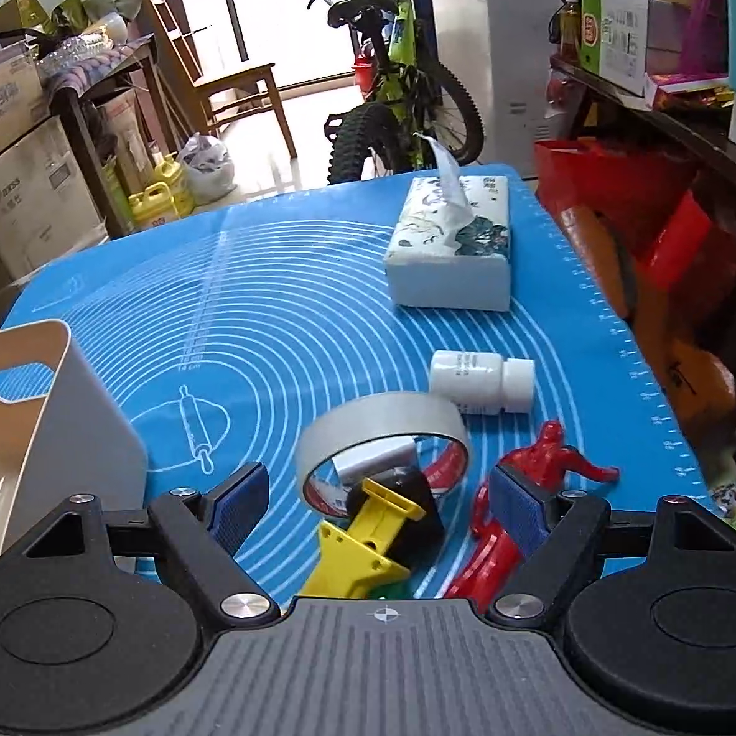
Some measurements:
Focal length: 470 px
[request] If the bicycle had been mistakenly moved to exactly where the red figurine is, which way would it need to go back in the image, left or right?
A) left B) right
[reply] A) left
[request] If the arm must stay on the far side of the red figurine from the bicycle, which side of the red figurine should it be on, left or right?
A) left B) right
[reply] B) right
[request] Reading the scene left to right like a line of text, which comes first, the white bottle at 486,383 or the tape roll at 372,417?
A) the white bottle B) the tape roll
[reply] B) the tape roll
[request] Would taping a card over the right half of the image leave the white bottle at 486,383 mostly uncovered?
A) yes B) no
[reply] B) no
